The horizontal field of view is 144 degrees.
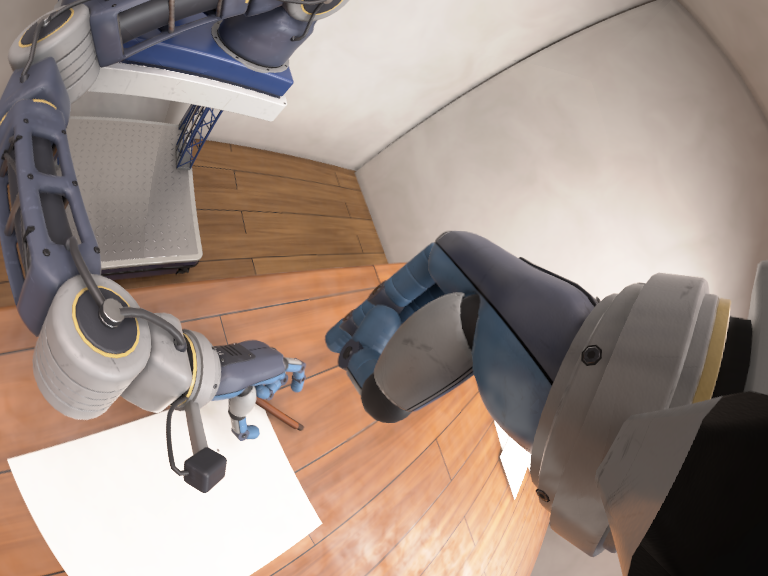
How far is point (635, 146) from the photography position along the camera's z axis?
3.412ft

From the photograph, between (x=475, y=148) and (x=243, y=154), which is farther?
(x=475, y=148)

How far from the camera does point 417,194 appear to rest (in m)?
1.83

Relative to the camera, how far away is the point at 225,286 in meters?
0.36

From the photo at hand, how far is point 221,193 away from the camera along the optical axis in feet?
3.98

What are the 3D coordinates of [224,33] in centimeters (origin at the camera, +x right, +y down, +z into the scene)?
(-24.2, -38.6, 30.6)

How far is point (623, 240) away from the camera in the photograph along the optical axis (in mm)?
1162

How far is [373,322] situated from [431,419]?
1.737 ft

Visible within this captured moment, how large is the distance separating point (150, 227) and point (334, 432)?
0.86 metres

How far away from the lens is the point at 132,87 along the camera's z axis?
25.6 centimetres

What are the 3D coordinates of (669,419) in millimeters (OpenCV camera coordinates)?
(21, 10, 14)

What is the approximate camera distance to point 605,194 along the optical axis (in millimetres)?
1186

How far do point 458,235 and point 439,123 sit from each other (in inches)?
73.71

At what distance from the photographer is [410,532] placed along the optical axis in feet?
1.38

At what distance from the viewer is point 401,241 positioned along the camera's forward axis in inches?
76.18

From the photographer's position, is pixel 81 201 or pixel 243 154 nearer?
pixel 81 201

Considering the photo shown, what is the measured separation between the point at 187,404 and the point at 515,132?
5.795ft

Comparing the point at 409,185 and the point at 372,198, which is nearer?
the point at 409,185

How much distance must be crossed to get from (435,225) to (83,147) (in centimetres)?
177.6

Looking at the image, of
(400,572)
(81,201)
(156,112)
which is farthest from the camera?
(156,112)

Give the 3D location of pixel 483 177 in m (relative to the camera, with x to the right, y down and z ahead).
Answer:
(0.552, -0.613, 1.565)

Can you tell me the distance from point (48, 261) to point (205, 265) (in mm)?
1098

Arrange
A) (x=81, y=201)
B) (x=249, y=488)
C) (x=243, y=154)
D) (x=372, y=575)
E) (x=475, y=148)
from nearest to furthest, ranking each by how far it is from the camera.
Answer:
(x=81, y=201) < (x=249, y=488) < (x=372, y=575) < (x=243, y=154) < (x=475, y=148)
